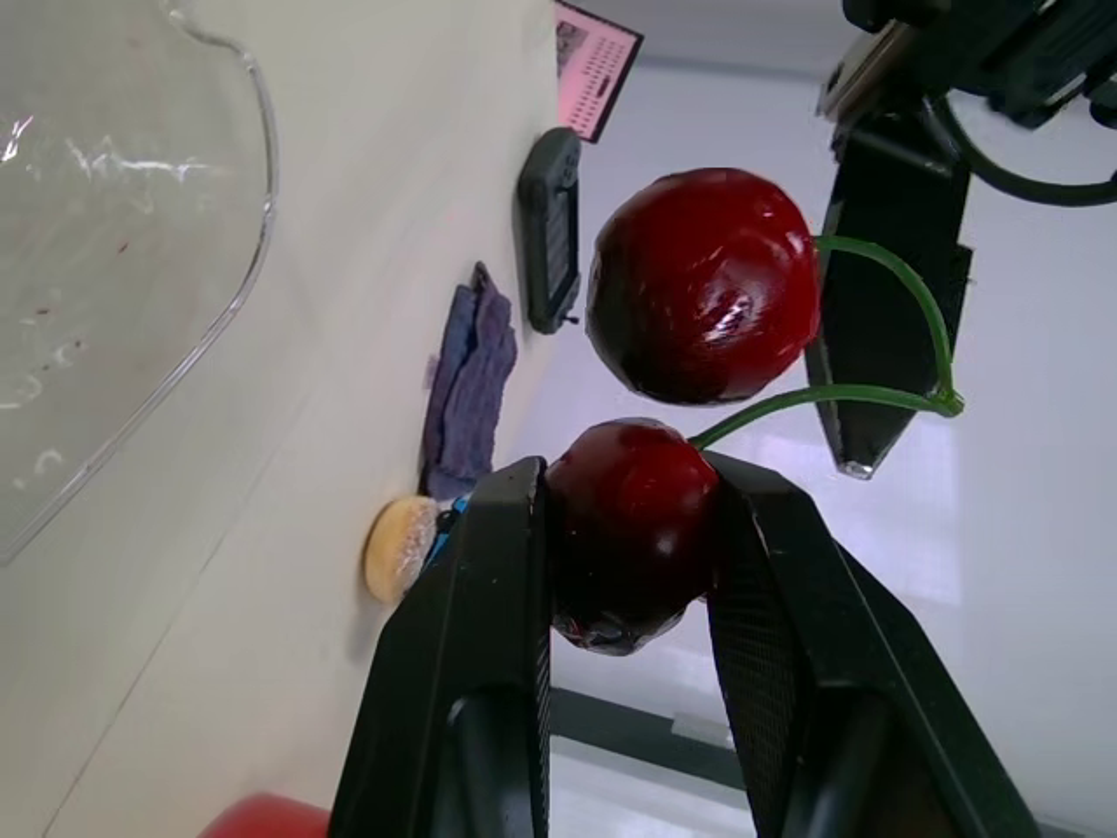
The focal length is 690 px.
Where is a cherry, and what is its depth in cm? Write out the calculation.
Location: (704, 283)
Edges: (703, 170), (703, 402)
Apparent size = 402 - 170 = 232 px
Actual size ≈ 3.0 cm
Depth = focal length · actual size / apparent size = 690 · 3.0 / 232 = 8.9 cm
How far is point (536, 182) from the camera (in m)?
0.586
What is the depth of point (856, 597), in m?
0.065
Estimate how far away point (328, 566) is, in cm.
39.9
